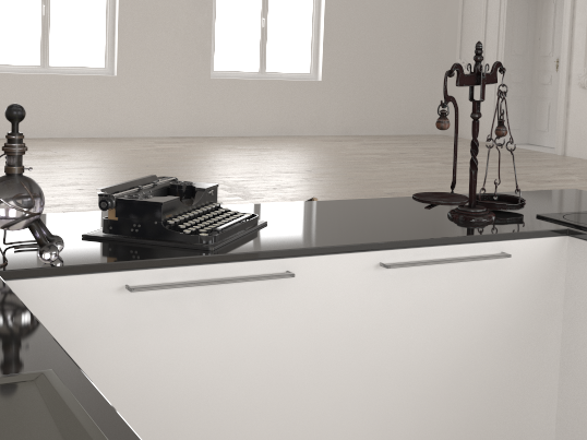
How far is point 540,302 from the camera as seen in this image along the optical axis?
8.33ft

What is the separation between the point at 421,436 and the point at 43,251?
106 cm

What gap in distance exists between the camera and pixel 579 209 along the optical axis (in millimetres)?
2864

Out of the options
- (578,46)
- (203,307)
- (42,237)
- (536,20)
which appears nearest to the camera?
(42,237)

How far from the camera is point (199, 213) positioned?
7.61ft

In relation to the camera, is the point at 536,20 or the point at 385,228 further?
the point at 536,20

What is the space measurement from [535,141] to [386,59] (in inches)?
102

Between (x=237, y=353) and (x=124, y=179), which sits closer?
(x=237, y=353)

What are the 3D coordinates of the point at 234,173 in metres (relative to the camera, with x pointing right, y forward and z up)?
(-0.61, 9.96, 0.49)

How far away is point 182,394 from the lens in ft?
6.90

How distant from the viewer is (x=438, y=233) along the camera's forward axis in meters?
2.41

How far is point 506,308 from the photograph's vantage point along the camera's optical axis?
249 centimetres

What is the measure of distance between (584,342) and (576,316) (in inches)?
2.7

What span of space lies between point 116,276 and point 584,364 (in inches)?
49.8

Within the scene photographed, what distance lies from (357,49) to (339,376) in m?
12.6

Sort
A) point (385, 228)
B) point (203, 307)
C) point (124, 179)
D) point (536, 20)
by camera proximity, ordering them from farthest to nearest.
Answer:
point (536, 20)
point (124, 179)
point (385, 228)
point (203, 307)

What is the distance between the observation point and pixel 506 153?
13.0 metres

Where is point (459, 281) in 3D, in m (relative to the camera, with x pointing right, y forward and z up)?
(0.41, 2.40, -0.15)

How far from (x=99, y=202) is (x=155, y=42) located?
442 inches

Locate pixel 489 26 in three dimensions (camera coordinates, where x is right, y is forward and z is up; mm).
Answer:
(2947, 14208, 2900)

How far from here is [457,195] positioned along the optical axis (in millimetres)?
2506

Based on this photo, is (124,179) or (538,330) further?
(124,179)

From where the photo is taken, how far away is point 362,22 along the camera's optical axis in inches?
570
